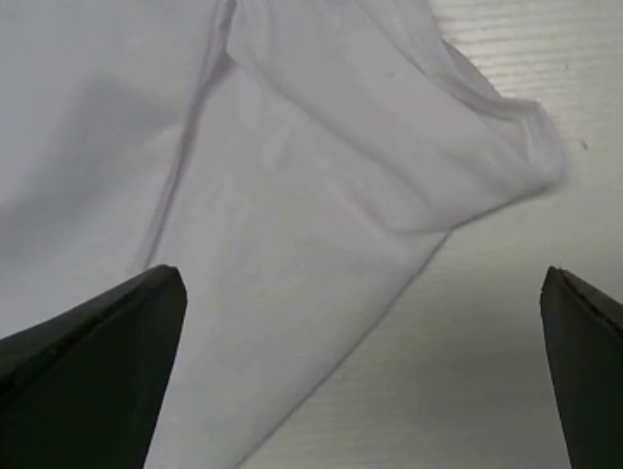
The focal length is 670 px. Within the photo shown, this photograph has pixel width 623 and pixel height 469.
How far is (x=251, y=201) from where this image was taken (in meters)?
0.293

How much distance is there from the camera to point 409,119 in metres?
0.272

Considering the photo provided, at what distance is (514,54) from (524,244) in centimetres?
7.7

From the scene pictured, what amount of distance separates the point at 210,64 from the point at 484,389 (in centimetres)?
18.0

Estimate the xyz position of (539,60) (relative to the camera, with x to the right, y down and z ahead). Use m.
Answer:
(0.091, -0.070, 0.259)

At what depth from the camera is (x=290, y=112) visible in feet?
0.936

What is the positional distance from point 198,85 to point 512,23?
13.5cm

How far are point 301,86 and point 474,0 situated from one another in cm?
7.9

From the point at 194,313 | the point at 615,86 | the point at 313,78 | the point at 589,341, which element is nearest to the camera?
the point at 589,341

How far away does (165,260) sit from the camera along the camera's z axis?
305mm

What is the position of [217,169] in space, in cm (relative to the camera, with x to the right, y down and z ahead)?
(-4.0, -2.8, 29.5)

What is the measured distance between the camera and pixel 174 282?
152 mm

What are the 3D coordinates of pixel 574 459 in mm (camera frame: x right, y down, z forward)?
(50, 43, 124)

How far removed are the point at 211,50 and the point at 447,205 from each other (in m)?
0.120

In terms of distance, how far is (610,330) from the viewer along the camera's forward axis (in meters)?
0.103

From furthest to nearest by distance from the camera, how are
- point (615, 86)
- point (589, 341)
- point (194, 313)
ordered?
point (194, 313) → point (615, 86) → point (589, 341)

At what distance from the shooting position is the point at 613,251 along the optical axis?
258mm

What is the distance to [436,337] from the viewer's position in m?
0.279

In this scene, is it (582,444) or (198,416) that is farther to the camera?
(198,416)

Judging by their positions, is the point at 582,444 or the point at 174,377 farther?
the point at 174,377

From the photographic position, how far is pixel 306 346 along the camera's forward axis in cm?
29.2

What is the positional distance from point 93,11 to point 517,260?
0.212 metres

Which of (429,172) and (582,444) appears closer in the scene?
(582,444)
